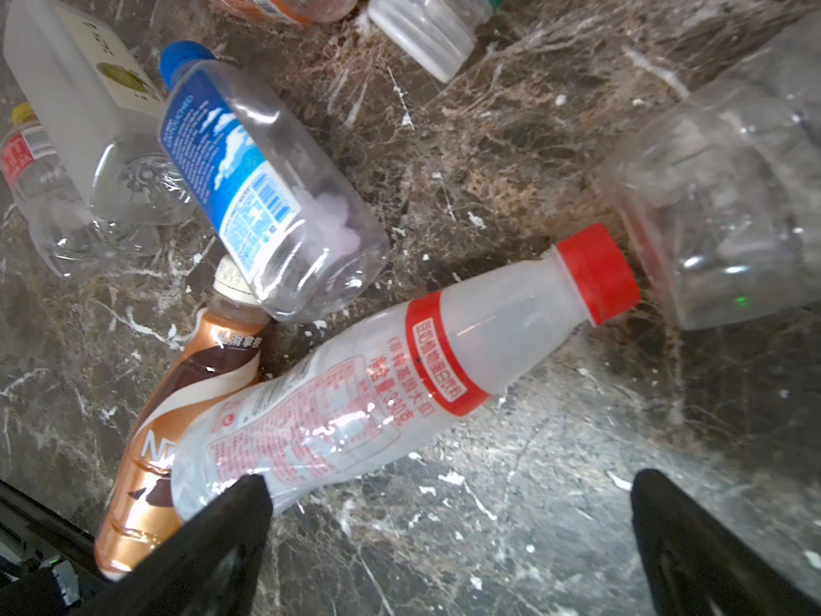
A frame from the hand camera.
Input: If the gripper pulled the yellow cap located at (x=20, y=118) sideways toward itself, which way would the yellow cap located at (x=20, y=118) slide, right or left, from the camera's view?
Output: right
Input: If the robot clears objects from left to right in the image, which does it pick first, the yellow cap located at (x=20, y=118) or the red-capped white bottle located at (x=390, y=384)?
Output: the yellow cap
Input: Suppose the wrist-camera picture is spun 180 degrees. Of the red-capped white bottle located at (x=390, y=384) or the yellow cap located at (x=20, y=118), which ends up closer to the image's bottom?
Output: the yellow cap
Input: Cropping away the upper part of the picture bit by bit, which of the red-capped white bottle located at (x=390, y=384) or the yellow cap located at (x=20, y=118) is the last to remain?
Output: the red-capped white bottle
